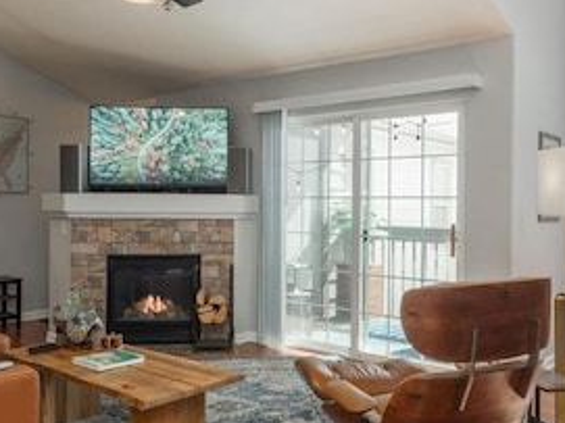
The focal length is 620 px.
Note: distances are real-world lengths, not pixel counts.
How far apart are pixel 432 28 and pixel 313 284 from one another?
2343 millimetres

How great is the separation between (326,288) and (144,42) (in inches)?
108

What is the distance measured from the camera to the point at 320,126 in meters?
5.48

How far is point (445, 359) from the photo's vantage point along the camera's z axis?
2079 mm

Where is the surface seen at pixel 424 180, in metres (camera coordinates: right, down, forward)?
(1.09, -0.25, 4.86)

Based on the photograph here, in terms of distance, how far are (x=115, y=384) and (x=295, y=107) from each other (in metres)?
3.18

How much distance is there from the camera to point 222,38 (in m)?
5.24

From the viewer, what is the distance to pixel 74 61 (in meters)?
6.28

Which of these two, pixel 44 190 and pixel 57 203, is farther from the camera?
pixel 44 190

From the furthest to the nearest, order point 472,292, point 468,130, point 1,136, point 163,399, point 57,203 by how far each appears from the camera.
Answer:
point 1,136, point 57,203, point 468,130, point 163,399, point 472,292

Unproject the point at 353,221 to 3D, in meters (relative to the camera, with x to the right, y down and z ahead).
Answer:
(0.58, 0.08, 5.18)

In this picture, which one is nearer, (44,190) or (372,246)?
(372,246)

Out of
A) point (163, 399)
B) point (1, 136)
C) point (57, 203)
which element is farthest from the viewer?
point (1, 136)

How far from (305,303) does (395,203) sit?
1.25 metres

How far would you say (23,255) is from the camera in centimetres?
677

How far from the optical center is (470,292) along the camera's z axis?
2080 millimetres

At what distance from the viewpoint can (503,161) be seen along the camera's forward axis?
14.7ft

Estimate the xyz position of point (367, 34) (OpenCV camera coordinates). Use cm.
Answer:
(66, -138, 483)

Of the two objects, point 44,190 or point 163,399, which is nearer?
point 163,399

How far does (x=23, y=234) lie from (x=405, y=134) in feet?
14.3

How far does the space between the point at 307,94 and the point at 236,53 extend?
0.74 m

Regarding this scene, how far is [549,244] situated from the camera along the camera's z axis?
508 cm

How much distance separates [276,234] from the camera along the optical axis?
5.61m
